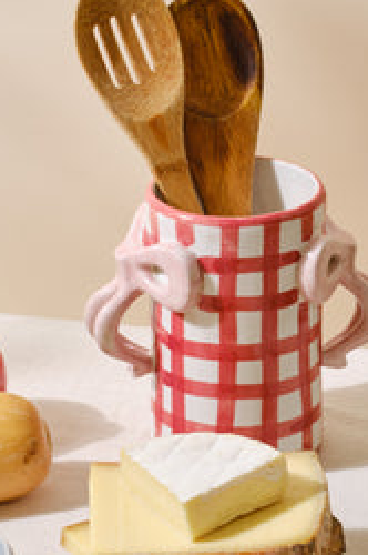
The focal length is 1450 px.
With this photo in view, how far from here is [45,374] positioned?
1526mm

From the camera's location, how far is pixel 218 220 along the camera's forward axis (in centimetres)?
123

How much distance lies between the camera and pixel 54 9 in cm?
254

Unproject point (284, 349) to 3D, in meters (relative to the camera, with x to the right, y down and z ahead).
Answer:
(0.09, 0.06, 1.27)

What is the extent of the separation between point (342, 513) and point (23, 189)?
153 centimetres

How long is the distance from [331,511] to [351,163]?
1.36 m

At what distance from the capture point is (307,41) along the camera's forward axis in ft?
8.05

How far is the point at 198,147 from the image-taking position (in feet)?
4.38

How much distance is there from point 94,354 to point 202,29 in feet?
1.33

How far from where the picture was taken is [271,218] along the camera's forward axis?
123 cm

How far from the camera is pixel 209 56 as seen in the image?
52.3 inches

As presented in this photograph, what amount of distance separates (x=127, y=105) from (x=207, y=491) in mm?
369

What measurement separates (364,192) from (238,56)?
4.03ft

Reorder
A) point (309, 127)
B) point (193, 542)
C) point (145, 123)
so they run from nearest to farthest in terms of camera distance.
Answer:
1. point (193, 542)
2. point (145, 123)
3. point (309, 127)

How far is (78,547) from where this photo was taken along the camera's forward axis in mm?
1126

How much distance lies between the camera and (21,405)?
4.12 feet

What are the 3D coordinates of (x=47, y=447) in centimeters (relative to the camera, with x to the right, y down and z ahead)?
(-12, 15, 126)

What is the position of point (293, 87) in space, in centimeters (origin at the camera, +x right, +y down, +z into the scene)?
(19, -32, 250)

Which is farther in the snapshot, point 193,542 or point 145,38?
point 145,38

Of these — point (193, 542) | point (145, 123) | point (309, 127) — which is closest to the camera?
point (193, 542)

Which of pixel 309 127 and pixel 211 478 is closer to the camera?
pixel 211 478

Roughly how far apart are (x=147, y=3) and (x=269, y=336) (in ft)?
1.00

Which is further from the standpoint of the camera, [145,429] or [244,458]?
[145,429]
